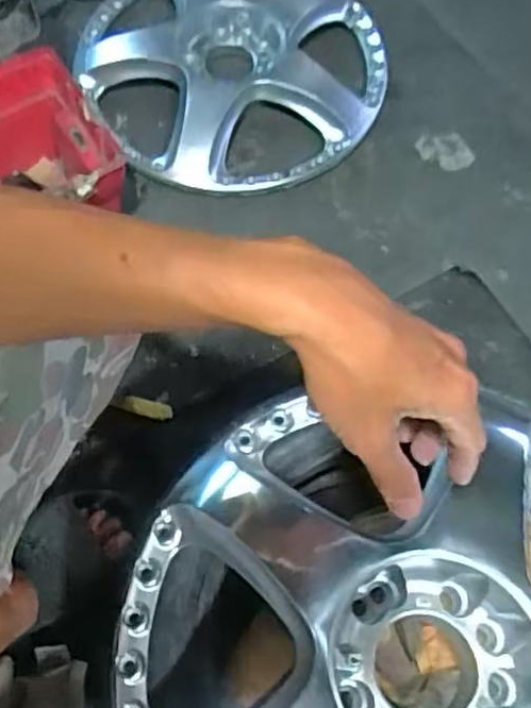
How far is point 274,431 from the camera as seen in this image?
1.905 feet

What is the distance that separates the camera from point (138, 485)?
764mm

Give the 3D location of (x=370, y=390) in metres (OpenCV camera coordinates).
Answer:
(0.046, 0.017, 0.329)

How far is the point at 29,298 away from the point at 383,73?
0.864 m

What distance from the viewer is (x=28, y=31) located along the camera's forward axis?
0.863m

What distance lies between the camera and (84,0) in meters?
1.144

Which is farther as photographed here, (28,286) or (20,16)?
(20,16)

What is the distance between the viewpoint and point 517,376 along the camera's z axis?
893 mm

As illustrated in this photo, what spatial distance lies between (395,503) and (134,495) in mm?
442

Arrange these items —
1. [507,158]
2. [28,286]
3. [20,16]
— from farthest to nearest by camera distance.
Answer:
1. [507,158]
2. [20,16]
3. [28,286]

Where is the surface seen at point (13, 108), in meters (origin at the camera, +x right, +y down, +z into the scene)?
(-0.314, -0.301, 0.846)

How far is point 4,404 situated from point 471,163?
0.823 m

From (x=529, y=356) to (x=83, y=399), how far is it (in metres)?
0.650

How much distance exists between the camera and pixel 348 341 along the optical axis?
313mm

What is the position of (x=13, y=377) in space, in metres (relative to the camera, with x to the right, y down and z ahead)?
(-0.134, 0.013, 0.355)

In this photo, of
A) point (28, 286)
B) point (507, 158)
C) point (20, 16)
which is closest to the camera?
point (28, 286)

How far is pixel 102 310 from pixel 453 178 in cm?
79.6

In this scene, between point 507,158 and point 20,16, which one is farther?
point 507,158

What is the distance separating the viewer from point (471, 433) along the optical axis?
0.373 meters

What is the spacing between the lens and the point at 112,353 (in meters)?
0.412

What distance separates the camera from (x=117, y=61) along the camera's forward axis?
1024 mm

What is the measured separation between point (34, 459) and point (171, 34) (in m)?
0.822
